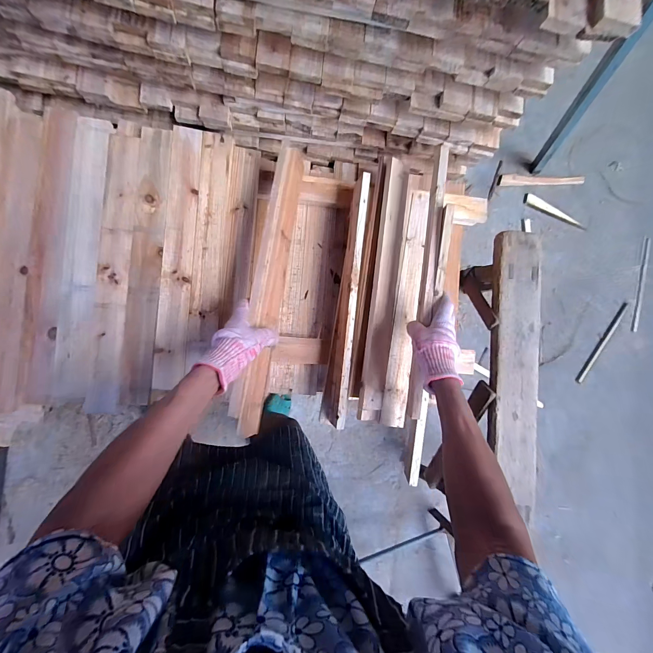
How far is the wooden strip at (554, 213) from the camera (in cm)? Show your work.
Edges: (523, 198), (585, 228)
Physical size ≈ 33.1 cm
Apparent size = sqrt((585 - 523)^2 + (228 - 198)^2) = 69 px
Focal length ≈ 320 px
Depth = focal length * physical size / apparent size = 320 * 33.1 / 69 = 153.5 cm
